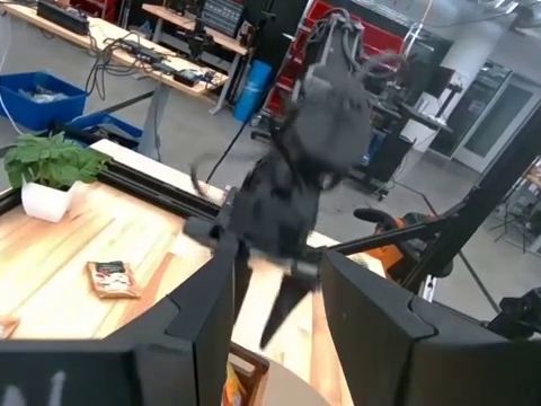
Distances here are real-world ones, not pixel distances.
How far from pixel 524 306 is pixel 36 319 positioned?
2.864 ft

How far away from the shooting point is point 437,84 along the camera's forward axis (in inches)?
147.30

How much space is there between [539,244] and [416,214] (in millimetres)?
3429

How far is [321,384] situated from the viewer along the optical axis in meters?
0.528

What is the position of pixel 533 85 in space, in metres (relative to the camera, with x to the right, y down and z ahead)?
(3.278, -1.473, 4.762)

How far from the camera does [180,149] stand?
307.2cm

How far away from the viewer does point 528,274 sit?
4003mm

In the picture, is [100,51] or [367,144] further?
[100,51]

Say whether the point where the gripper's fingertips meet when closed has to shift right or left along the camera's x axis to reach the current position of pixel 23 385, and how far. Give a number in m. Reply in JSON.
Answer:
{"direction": "left", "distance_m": 0.027}

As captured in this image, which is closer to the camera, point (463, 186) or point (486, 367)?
point (486, 367)

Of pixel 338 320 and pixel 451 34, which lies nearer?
pixel 338 320

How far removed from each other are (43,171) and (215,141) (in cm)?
311.6

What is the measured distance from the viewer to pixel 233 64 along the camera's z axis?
4.222 m

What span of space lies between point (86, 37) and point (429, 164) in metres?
4.600

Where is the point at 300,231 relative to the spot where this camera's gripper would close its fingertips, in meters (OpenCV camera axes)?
(0.022, 0.004, 0.202)

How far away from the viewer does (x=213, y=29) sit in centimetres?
430.7

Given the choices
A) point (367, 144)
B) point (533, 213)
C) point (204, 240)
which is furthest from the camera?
point (533, 213)

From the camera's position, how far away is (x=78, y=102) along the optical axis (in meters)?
2.588

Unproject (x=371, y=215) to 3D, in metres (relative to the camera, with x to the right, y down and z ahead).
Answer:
(0.674, 0.087, 2.509)

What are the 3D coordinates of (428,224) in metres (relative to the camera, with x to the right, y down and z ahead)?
(0.291, 0.041, 0.692)

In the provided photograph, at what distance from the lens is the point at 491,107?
15.955 feet

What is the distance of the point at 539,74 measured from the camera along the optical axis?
4723mm

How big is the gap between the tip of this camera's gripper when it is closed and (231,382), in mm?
368

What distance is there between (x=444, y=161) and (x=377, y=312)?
18.572 ft

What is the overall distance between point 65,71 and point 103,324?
11.273 ft

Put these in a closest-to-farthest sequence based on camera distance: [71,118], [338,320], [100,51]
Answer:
[338,320]
[100,51]
[71,118]

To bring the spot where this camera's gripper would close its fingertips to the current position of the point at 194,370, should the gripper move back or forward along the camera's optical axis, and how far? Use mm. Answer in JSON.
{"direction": "back", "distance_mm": 51}
